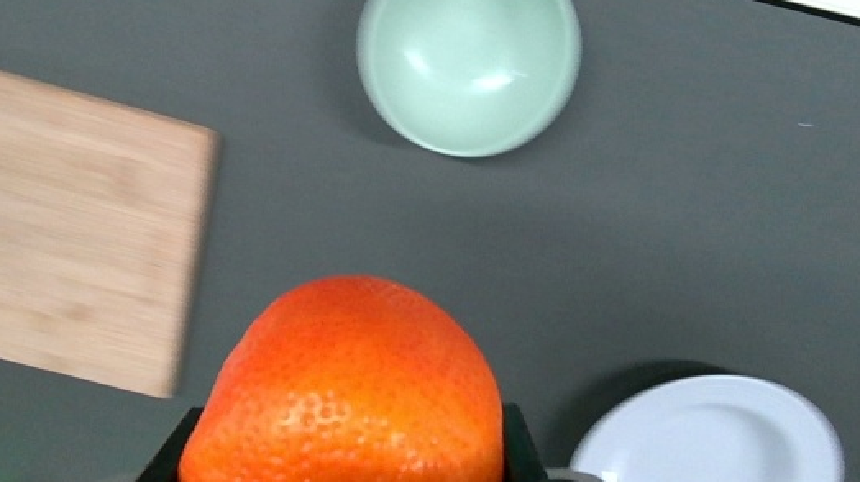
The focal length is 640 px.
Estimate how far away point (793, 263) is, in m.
0.501
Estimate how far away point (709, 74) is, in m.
0.459
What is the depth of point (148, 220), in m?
0.493
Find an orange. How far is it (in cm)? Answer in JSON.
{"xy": [342, 466], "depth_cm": 11.2}
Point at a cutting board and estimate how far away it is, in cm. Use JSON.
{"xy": [35, 209], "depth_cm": 49.2}
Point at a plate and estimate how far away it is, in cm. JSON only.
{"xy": [736, 441], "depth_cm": 53.8}
